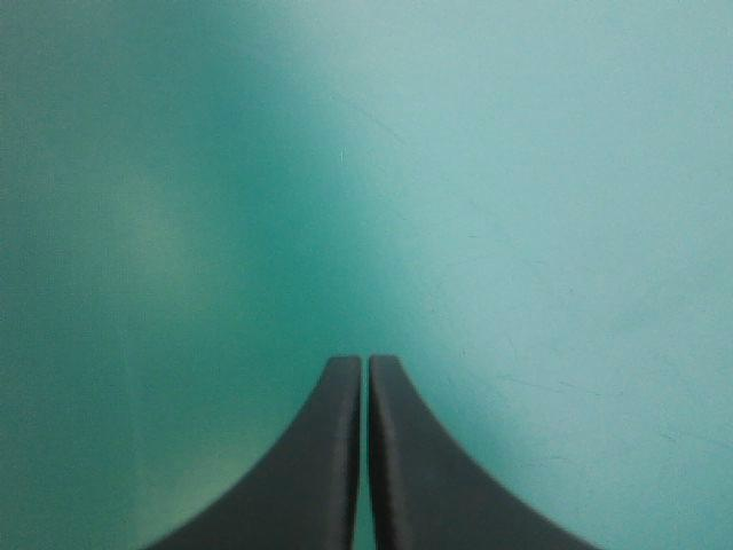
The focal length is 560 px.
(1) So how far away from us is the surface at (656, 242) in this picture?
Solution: 13.5 inches
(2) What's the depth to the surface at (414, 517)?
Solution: 2.5 inches
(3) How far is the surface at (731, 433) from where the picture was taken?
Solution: 12.3 inches
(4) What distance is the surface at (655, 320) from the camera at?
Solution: 13.0 inches
